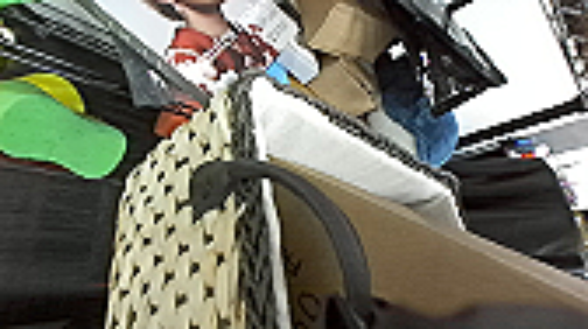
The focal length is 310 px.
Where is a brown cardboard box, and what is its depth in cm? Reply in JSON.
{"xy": [348, 29], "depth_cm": 50.6}
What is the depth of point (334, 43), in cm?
52.5
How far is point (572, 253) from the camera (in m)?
1.122
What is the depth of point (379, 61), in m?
0.678
